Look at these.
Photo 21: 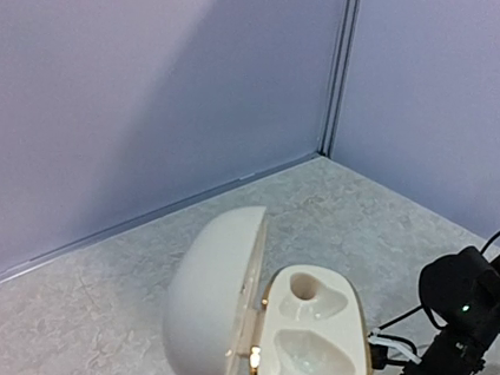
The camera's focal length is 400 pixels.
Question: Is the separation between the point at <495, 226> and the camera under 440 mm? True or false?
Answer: false

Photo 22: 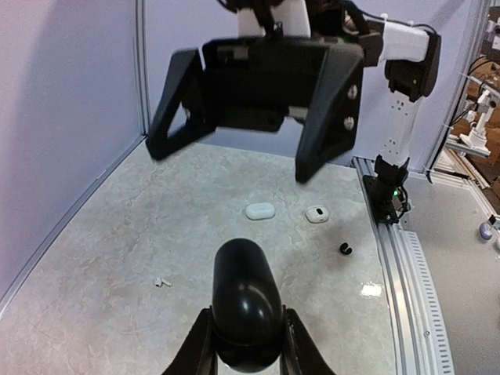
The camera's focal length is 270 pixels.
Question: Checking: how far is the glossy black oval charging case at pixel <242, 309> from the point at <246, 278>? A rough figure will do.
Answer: My estimate is 13 mm.

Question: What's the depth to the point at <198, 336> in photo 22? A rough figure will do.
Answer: Around 72 mm.

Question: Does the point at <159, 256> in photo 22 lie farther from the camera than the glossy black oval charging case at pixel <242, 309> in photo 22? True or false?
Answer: true

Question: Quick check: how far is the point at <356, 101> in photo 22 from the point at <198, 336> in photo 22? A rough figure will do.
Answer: Around 145 mm, point to point.

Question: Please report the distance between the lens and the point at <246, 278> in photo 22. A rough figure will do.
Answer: Somewhere near 89 mm.

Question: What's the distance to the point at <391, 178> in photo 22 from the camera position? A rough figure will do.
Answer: I'd say 599 mm.

